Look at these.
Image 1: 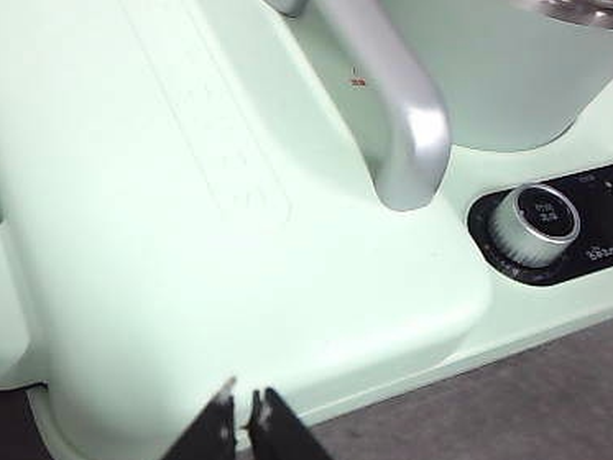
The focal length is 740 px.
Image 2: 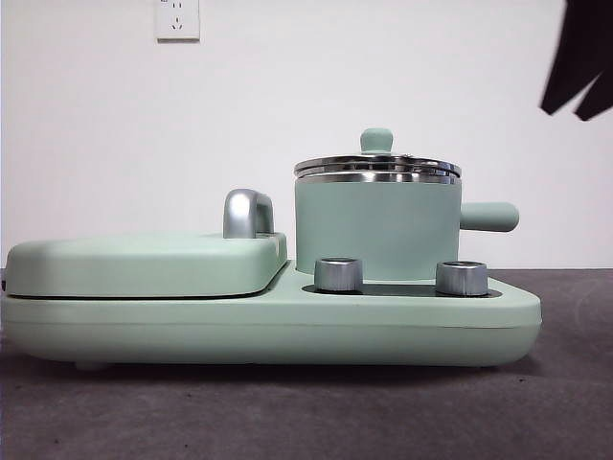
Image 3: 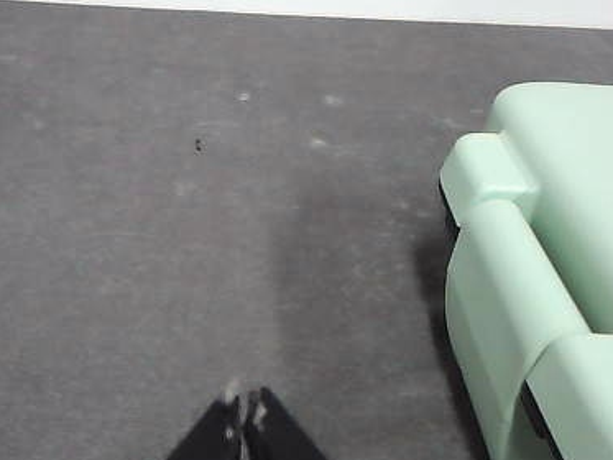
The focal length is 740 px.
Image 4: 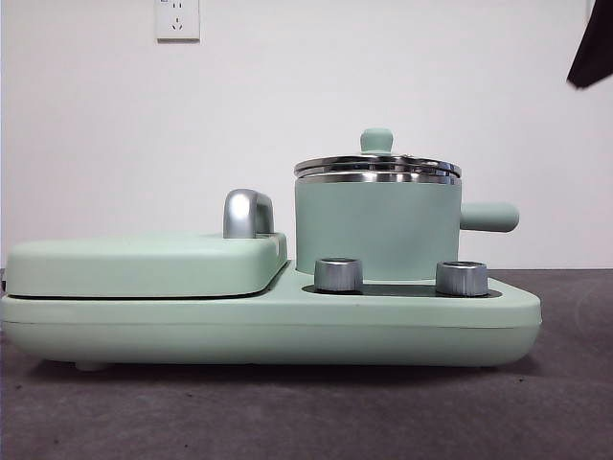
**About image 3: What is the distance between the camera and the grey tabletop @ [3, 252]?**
34.6cm.

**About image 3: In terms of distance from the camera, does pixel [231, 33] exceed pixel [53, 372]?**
Yes.

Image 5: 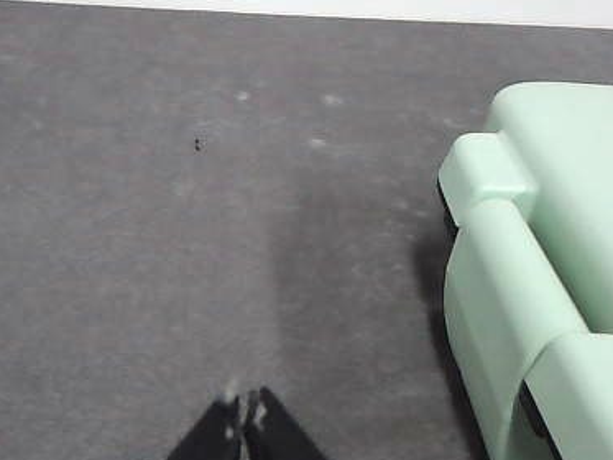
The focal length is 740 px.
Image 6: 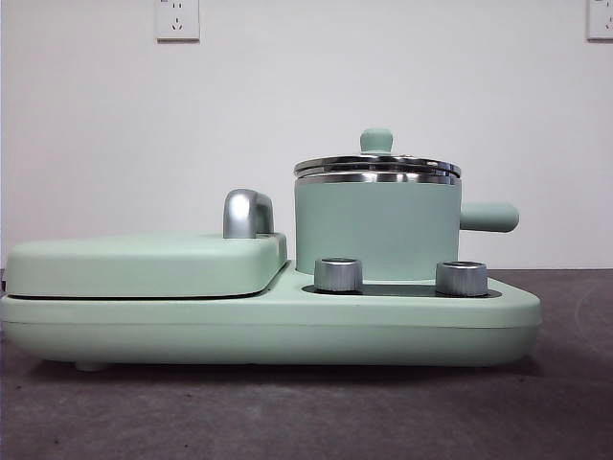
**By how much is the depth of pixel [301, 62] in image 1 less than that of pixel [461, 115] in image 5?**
21.3cm.

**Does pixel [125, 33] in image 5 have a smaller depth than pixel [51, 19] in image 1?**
No.

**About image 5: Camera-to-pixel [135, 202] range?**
39.5cm.

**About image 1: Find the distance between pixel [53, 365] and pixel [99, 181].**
6.6cm.

